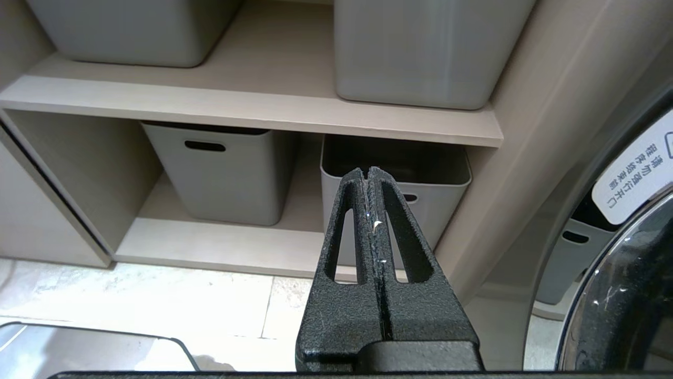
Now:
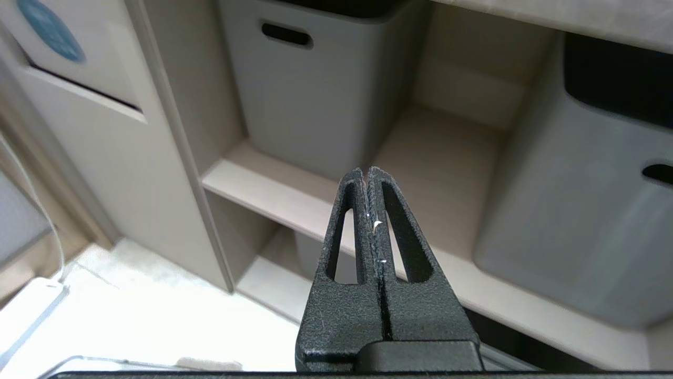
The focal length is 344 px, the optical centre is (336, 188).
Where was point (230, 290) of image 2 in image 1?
[110, 264]
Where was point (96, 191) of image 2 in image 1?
out of view
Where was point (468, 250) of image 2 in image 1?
[332, 91]
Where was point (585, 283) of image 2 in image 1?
[434, 67]
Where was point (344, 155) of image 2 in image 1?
[171, 22]
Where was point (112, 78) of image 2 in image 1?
out of view
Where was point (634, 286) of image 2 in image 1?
[469, 48]
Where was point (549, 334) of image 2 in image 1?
[420, 132]
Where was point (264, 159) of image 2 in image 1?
[82, 64]
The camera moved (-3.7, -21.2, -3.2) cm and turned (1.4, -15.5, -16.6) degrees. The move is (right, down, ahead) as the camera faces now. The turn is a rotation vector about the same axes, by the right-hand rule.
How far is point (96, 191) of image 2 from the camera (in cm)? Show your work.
Same point in image 1: out of view, so can't triangulate
Depth by eye: about 86.1 cm
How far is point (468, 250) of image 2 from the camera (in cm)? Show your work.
Same point in image 1: (332, 91)
Lens distortion: small
Without the rotation = (332, 91) rotated by (-1.4, 15.5, 16.6) degrees = (454, 113)
Shift in y = 113 - 250 = -137 px
Pixels from centre = 113 - 188 = -75 px
Depth = (focal length * move down - pixels from centre * move ahead) / shift = (344 * (-21.2) - (-75) * (-3.2)) / (-137) = (-7292.8 - 240) / (-137) = -7532.8 / (-137) = 55.0 cm
